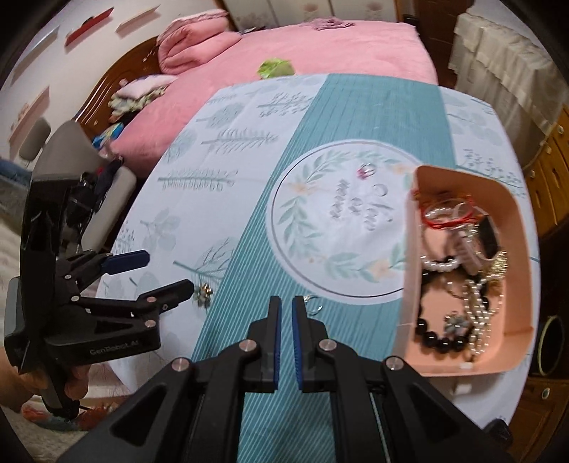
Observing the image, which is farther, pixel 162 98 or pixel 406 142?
pixel 162 98

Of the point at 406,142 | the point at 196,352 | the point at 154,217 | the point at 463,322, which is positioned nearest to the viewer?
the point at 463,322

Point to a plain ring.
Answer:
(381, 189)

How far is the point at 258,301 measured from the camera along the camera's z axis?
209mm

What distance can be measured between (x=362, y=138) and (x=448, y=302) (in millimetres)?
223

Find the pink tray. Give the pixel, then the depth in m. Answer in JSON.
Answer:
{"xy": [409, 249], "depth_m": 0.171}

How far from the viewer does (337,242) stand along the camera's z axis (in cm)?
20.9

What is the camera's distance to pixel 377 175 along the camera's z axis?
22.5 cm

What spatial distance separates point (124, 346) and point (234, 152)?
297mm

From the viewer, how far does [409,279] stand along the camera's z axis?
0.522 ft

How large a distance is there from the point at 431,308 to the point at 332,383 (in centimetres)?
14.6

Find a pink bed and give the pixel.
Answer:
[320, 46]

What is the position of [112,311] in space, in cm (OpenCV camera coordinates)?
(-12.1, 4.6, 11.2)

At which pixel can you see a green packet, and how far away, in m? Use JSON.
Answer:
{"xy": [274, 68], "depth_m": 0.576}

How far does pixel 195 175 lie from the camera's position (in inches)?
12.52

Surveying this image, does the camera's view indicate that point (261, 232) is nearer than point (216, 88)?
Yes

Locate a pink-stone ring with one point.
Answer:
[365,171]

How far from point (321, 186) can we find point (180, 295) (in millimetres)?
186

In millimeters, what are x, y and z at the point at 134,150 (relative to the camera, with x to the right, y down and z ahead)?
(-760, -482, 830)

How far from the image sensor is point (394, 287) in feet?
0.581

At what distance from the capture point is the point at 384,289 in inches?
7.07

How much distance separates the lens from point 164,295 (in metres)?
0.151
